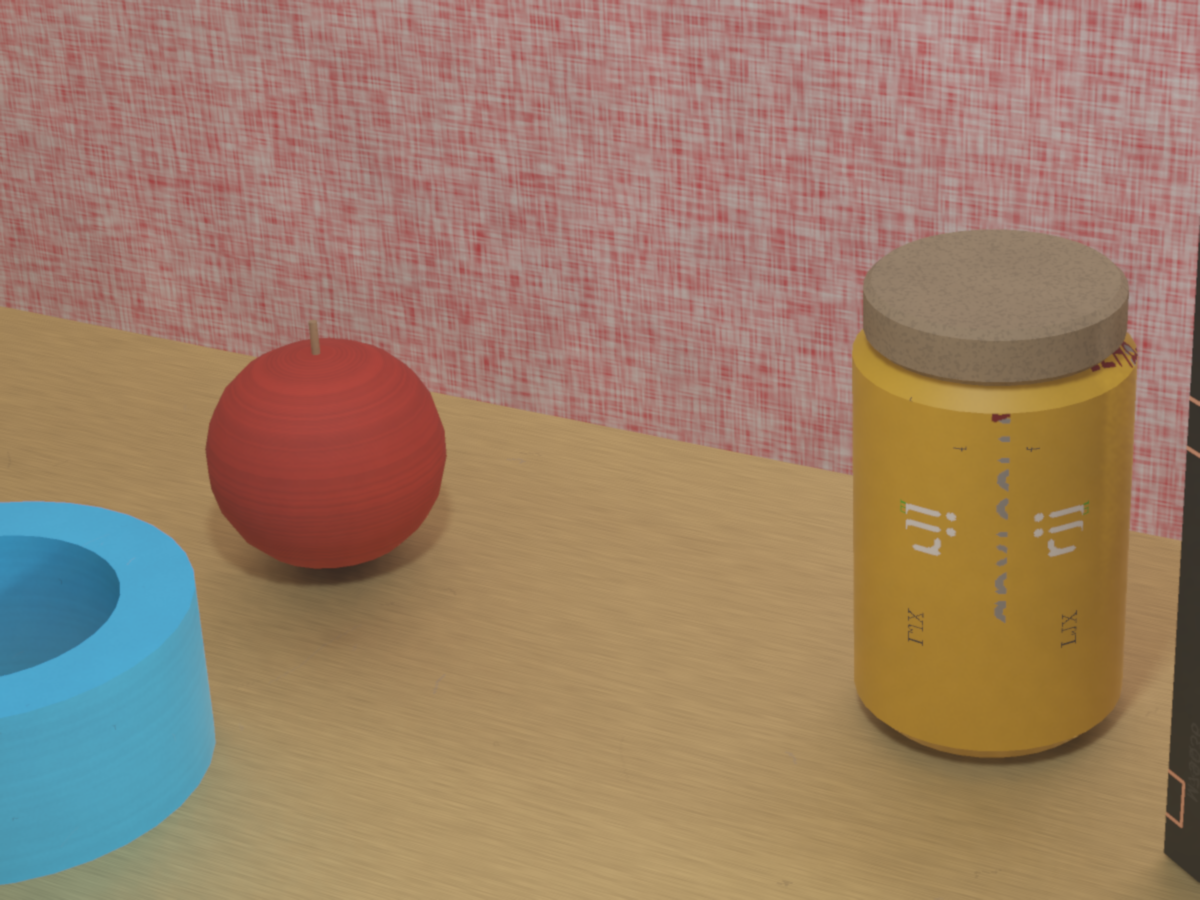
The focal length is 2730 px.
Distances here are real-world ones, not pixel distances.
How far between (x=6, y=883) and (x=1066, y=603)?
10.81 inches

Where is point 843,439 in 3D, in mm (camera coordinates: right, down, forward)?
(93, -4, 1048)

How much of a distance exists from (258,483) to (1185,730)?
27.8 centimetres

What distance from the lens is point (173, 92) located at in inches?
44.61

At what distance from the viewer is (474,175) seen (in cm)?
107.8

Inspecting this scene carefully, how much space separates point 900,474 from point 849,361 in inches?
13.98

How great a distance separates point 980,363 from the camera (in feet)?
2.154

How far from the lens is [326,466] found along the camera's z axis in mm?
777

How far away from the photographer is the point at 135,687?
2.240ft

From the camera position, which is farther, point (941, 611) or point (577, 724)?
point (577, 724)

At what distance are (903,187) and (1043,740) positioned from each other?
1.087 feet

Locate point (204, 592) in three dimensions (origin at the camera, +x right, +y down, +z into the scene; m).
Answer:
(-0.117, 0.042, 0.808)

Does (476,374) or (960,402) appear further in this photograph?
(476,374)

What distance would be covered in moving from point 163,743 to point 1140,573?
0.941 ft

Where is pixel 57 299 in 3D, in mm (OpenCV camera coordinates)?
(-242, -67, 1217)

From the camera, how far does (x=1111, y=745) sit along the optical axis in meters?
0.714

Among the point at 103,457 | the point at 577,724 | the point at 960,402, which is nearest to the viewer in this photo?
the point at 960,402

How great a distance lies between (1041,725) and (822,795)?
0.194 feet

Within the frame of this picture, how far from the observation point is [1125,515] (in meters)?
0.695

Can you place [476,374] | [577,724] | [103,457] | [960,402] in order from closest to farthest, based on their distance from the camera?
1. [960,402]
2. [577,724]
3. [103,457]
4. [476,374]

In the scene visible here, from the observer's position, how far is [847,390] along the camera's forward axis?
3.403ft

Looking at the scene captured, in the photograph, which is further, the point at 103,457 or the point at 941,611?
the point at 103,457

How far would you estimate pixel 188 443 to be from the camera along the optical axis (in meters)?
0.895
